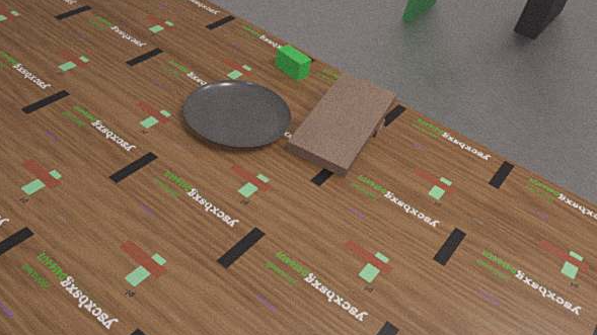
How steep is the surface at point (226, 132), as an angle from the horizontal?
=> 0 degrees
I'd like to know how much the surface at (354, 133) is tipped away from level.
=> 8 degrees
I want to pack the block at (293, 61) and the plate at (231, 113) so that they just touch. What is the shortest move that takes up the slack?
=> 2.8 inches
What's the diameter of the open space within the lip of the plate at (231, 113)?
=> 6.2 inches
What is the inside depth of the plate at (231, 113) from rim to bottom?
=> 0.5 inches
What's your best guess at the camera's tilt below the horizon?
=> 42 degrees
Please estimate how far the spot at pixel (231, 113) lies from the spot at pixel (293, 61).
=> 6.2 inches
